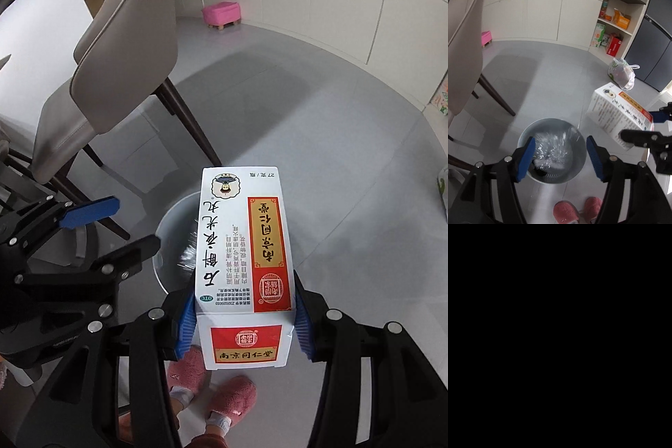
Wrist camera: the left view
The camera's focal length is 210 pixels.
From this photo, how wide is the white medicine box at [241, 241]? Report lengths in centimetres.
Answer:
around 4.6 cm
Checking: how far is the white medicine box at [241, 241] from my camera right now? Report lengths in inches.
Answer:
around 4.1 in
